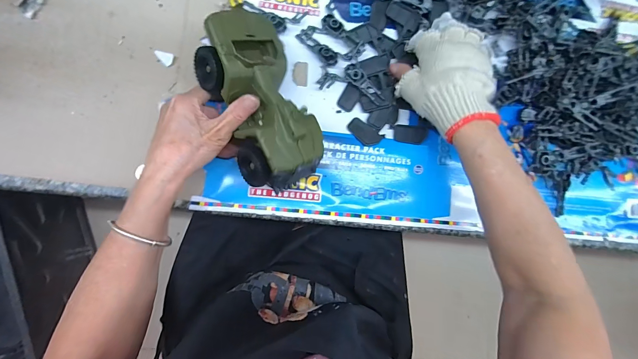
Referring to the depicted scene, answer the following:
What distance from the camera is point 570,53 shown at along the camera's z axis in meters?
0.41

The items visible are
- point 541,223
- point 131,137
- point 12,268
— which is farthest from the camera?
point 12,268

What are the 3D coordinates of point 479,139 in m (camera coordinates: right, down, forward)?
(0.165, -0.042, 0.325)

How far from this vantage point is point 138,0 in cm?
39.0

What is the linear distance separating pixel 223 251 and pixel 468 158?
373mm

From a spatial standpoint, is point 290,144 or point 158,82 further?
point 158,82

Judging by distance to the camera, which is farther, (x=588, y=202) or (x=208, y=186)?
(x=588, y=202)

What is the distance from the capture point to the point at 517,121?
17.10 inches

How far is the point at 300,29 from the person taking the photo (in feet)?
1.34

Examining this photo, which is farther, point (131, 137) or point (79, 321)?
point (131, 137)

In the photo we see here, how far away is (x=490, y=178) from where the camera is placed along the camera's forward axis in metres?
0.32

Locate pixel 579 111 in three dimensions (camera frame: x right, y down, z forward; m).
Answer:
(0.341, -0.089, 0.412)

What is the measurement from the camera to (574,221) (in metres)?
0.44

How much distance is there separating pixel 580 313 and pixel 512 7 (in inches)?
15.04

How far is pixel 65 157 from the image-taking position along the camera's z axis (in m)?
0.37

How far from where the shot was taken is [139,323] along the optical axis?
1.022ft

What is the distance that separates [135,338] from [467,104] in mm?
412

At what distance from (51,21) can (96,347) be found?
372mm

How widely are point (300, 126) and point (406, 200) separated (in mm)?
182

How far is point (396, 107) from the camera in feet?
1.36

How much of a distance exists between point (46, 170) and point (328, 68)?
1.176 feet

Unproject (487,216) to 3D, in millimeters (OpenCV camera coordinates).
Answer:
(179, 39, 335)

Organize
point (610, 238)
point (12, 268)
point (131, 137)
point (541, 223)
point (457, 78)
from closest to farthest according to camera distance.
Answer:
point (541, 223) → point (457, 78) → point (131, 137) → point (610, 238) → point (12, 268)
